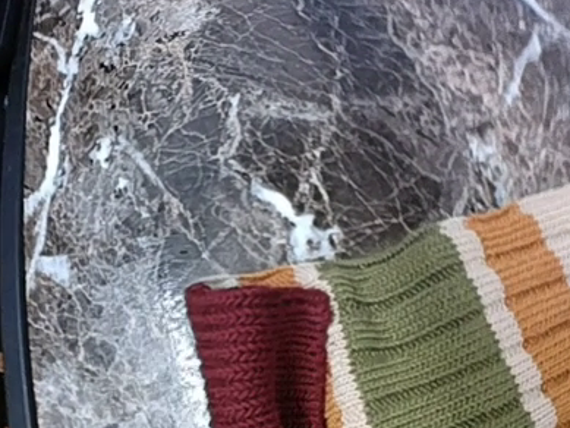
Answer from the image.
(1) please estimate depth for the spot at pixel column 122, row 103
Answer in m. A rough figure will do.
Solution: 0.16m
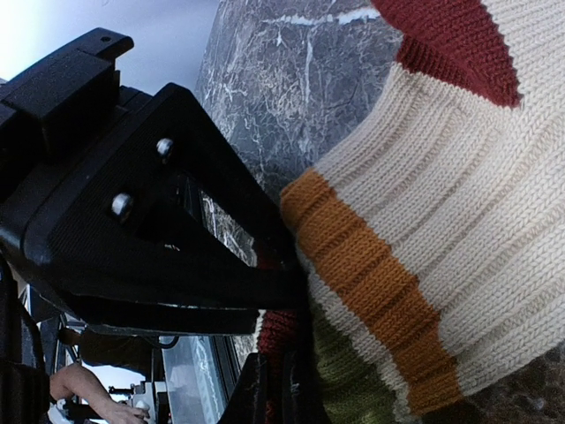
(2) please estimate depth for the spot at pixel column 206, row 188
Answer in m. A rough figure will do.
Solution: 0.10m
